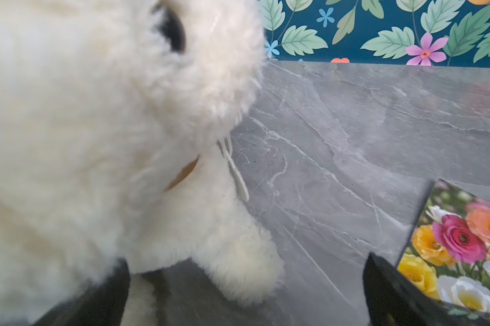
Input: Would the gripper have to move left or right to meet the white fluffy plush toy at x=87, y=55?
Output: Left.
